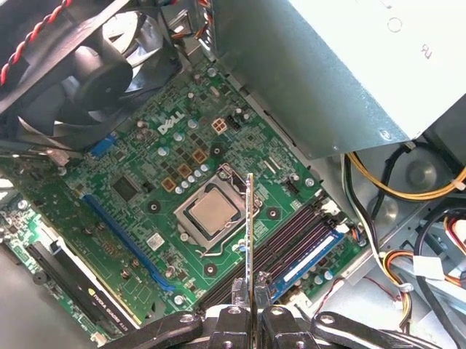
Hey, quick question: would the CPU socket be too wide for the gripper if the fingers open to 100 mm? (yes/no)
No
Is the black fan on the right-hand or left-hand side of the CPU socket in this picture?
left
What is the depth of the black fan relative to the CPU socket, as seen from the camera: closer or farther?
closer
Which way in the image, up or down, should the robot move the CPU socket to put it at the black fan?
up
